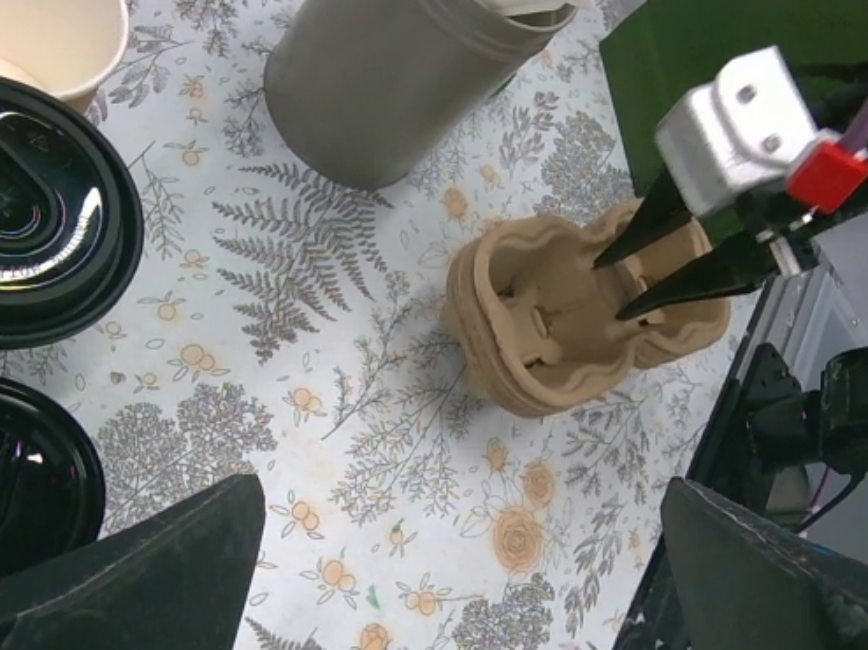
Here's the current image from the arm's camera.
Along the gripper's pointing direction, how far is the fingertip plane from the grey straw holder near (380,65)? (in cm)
around 26.0 centimetres
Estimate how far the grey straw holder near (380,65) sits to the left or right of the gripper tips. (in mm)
left: 44 millimetres
